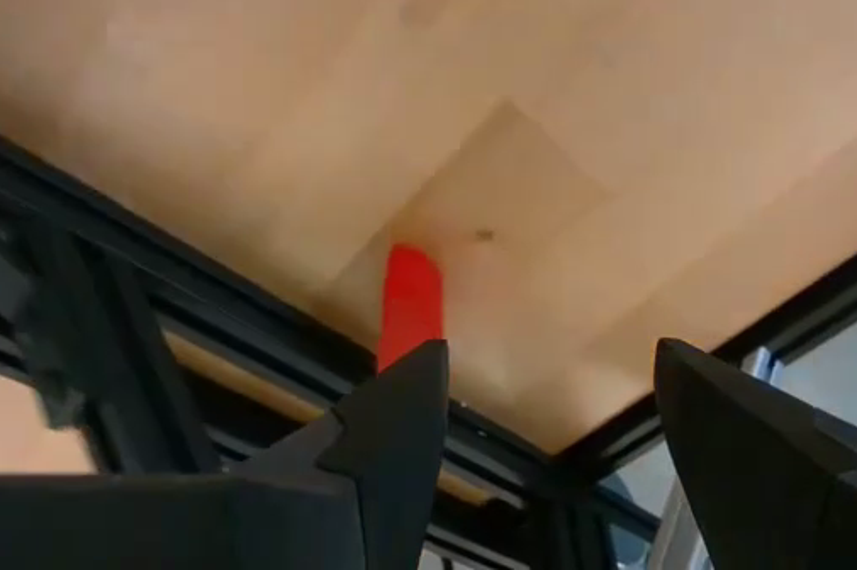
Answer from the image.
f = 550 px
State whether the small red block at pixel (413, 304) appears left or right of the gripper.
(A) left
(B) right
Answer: (A)
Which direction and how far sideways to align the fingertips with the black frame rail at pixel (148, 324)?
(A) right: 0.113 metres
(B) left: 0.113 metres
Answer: (B)
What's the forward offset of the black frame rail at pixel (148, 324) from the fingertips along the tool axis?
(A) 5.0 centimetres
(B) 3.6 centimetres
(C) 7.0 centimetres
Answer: (A)
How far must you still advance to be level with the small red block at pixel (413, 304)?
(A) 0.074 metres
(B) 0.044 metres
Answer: (A)
